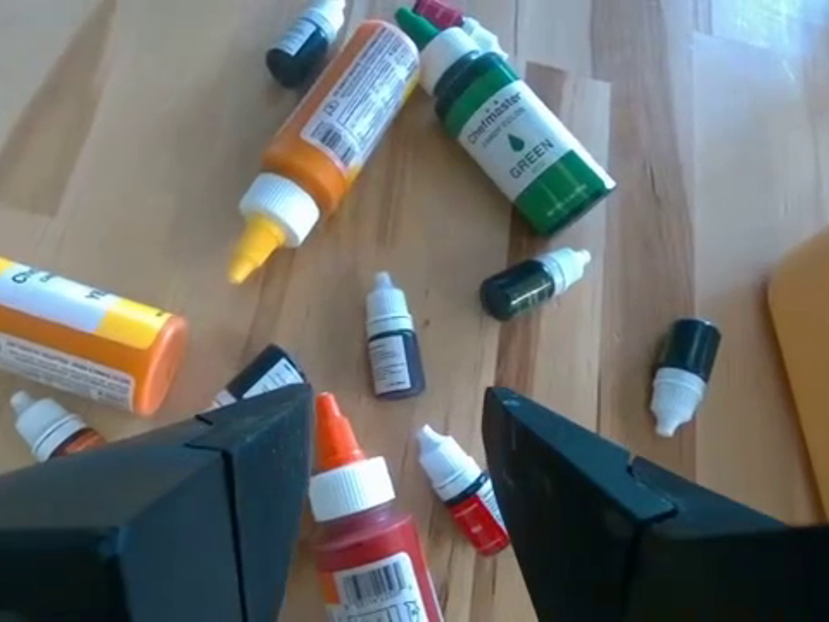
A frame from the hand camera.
Does the direction the gripper faces take it within 4 centimetres of the red bottle at x=358, y=517?
Nope

Along the approach direction, how far is the red bottle at x=358, y=517 past the fingertips (centimetres)? A rough figure will do. Say it as you would aloud.
Four centimetres

